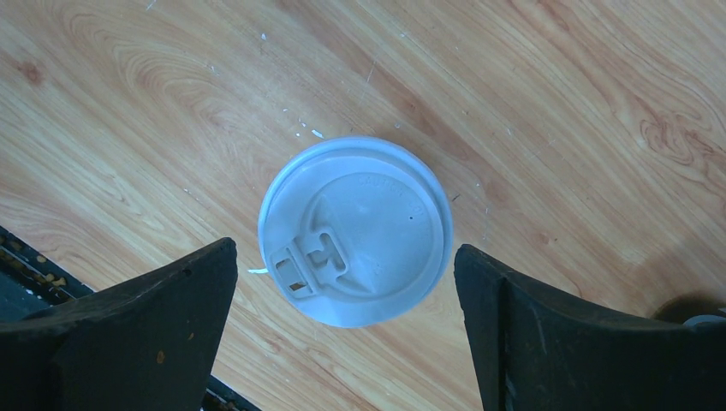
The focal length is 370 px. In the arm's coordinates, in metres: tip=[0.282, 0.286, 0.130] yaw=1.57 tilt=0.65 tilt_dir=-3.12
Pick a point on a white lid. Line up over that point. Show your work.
White lid: at (356, 229)
Going straight down, the gripper lands at: (346, 239)
Error right in the image ≈ 0.005 m
Error up in the image ≈ 0.005 m
Image right, in the arm's axes = (cos(yaw), sin(yaw)) = (cos(1.57), sin(1.57)) = (0.001, 1.000)
Image up, in the arm's axes = (-sin(yaw), cos(yaw)) = (-1.000, 0.001)
Move = error right * image right + error up * image up = 0.005 * (0.001, 1.000) + 0.005 * (-1.000, 0.001) = (-0.005, 0.005) m
Target = tip + move = (0.282, 0.286) + (-0.005, 0.005) = (0.277, 0.291) m
Distance to move = sqrt((-0.005)^2 + 0.005^2) = 0.007 m
Already lined up (within 0.02 m)? 0.007 < 0.02, so yes
